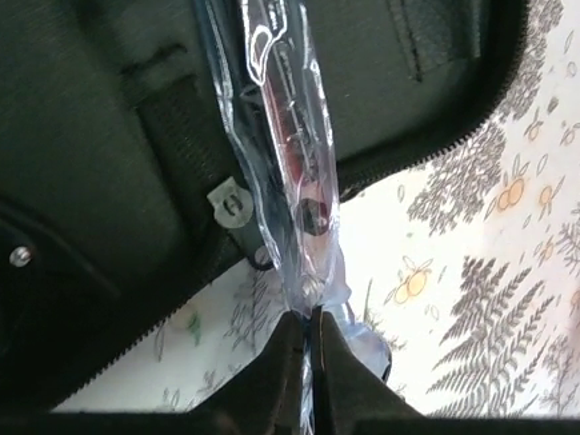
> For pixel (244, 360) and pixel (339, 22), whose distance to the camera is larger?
Pixel (244, 360) is further.
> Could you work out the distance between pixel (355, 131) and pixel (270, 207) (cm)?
Straight line: 3.7 cm.
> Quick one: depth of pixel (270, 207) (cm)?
Around 13.6 cm.
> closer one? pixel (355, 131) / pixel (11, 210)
Looks like pixel (11, 210).
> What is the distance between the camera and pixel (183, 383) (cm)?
That's 15.2 cm.
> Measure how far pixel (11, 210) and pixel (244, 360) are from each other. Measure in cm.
8.3 cm
